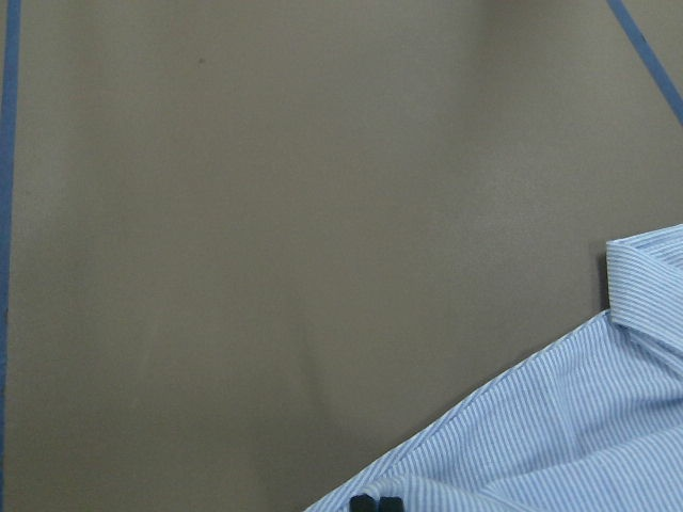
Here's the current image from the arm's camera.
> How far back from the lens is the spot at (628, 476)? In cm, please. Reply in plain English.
Relative to the camera, the spot at (628, 476) sits at a depth of 20.9 cm.
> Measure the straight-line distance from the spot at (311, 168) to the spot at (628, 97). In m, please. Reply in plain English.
Measured point to point, the spot at (311, 168) and the spot at (628, 97) are 0.198 m apart.
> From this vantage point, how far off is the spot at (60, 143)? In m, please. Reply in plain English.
Along the camera's viewing axis, the spot at (60, 143) is 0.293 m out.
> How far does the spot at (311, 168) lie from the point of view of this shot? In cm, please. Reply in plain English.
The distance from the camera to the spot at (311, 168) is 28.4 cm.
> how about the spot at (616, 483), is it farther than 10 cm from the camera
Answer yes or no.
yes
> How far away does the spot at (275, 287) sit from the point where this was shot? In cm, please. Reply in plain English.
The spot at (275, 287) sits 25.6 cm from the camera.
